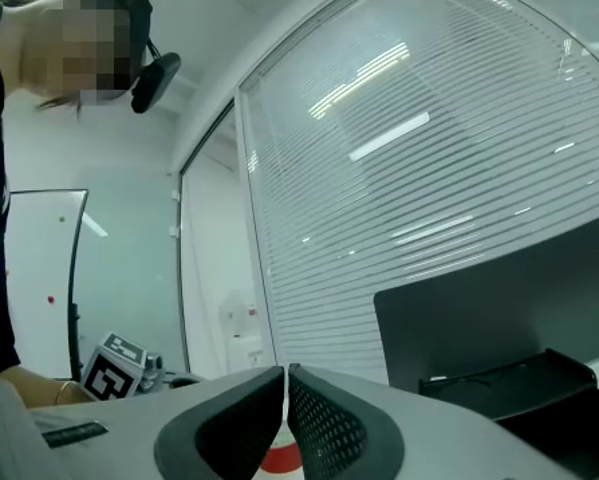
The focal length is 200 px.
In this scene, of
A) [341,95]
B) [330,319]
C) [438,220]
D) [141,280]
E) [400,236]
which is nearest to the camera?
[438,220]

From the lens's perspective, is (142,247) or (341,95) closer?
(341,95)

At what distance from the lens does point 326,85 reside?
0.68m

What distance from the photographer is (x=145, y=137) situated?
5.042 feet

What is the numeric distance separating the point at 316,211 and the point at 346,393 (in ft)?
1.84

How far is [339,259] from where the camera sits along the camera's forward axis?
0.53 meters

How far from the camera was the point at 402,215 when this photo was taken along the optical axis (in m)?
0.45

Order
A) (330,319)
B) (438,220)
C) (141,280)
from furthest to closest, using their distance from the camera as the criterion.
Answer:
(141,280) > (330,319) > (438,220)

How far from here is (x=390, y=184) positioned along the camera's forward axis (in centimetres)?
47.8

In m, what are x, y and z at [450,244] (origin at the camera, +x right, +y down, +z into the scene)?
(0.313, 0.003, 0.370)

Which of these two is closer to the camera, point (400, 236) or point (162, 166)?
point (400, 236)

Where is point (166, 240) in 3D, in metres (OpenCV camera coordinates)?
(-0.984, -0.014, 1.342)

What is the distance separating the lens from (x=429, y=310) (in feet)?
1.11

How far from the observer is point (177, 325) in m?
1.17

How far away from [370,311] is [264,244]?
16.88 inches

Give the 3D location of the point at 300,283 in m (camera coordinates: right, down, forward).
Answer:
(0.005, 0.129, 0.593)

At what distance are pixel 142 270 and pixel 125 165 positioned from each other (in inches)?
36.47

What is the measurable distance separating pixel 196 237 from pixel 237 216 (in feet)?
1.65

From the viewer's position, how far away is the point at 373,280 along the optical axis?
0.46 metres

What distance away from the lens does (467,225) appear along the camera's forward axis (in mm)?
356

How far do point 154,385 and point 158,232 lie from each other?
1.46 meters

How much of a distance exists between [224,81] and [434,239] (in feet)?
5.46

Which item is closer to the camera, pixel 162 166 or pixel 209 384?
pixel 209 384
